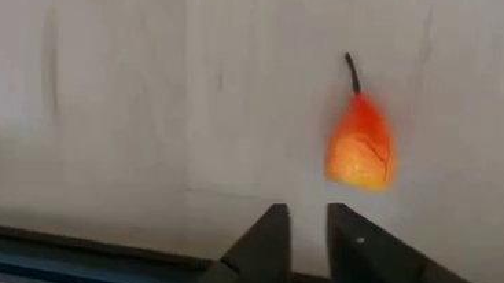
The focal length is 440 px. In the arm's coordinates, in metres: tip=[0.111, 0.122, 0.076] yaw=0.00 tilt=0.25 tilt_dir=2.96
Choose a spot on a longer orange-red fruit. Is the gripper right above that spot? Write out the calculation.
Longer orange-red fruit: pixel (360, 158)
Where the gripper would land: (331, 145)
Offset right in the picture ≈ 0.011 m
Offset up in the picture ≈ -0.003 m
Picture right, in the arm's axes = (cos(yaw), sin(yaw)) = (cos(0.00), sin(0.00)) = (1.000, 0.000)
Picture up, in the arm's axes = (-sin(yaw), cos(yaw)) = (0.000, 1.000)
Move = offset right × picture right + offset up × picture up = 0.011 × (1.000, 0.000) + (-0.003) × (0.000, 1.000) = (0.011, -0.003) m
Target = tip + move = (0.111, 0.122) + (0.011, -0.003) = (0.122, 0.119) m
Distance to move = √(0.011² + (-0.003)²) = 0.011 m
Lined up (within 0.02 m)? 0.011 < 0.02, so yes
